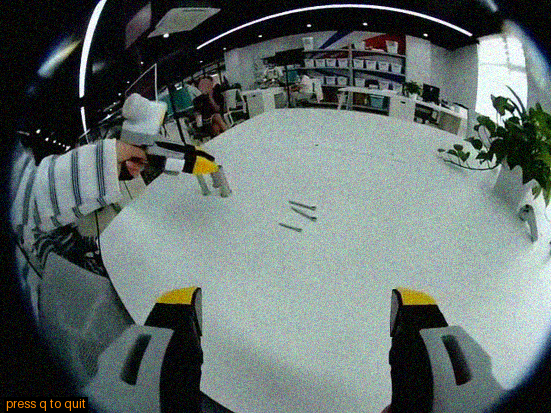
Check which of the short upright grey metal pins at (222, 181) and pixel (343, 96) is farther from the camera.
Pixel (343, 96).

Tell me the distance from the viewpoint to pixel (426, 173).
About 362 mm.

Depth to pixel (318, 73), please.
About 4115 mm.

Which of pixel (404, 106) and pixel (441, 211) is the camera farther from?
Pixel (404, 106).

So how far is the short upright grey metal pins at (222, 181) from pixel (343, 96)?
About 3106 mm.

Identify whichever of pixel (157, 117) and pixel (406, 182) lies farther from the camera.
Pixel (406, 182).

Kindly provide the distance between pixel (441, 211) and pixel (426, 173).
About 151 mm.

